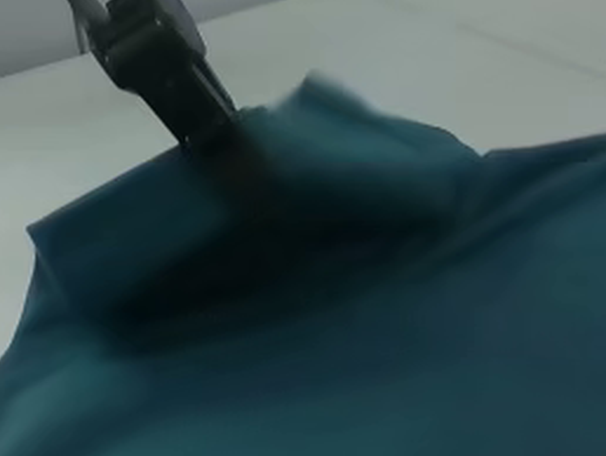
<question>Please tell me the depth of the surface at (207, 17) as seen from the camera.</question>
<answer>92.8 centimetres</answer>
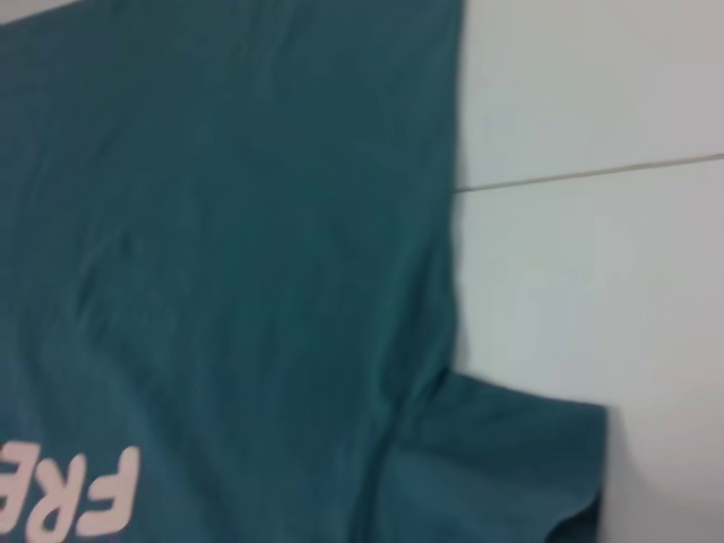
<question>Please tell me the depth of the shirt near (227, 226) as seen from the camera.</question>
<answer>45.8 centimetres</answer>
